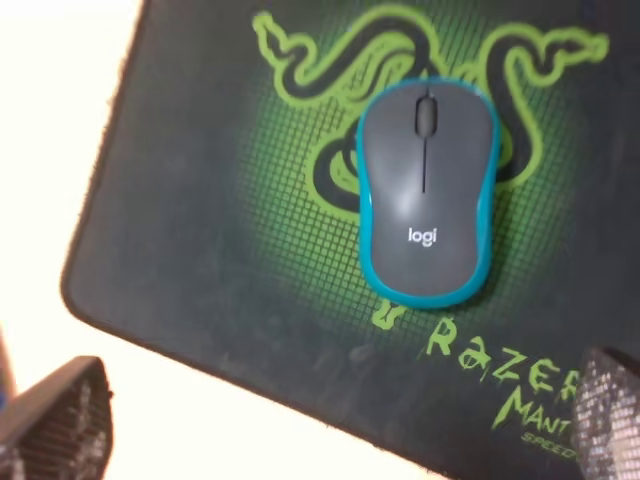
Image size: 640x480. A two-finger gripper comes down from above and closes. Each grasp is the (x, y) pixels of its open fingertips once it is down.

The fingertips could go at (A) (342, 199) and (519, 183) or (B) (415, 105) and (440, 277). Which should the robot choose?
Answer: A

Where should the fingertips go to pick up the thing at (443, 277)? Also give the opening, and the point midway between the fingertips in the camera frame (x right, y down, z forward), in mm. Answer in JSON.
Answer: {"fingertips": [[338, 195], [521, 191]], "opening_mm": 80, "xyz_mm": [49, -23, 269]}

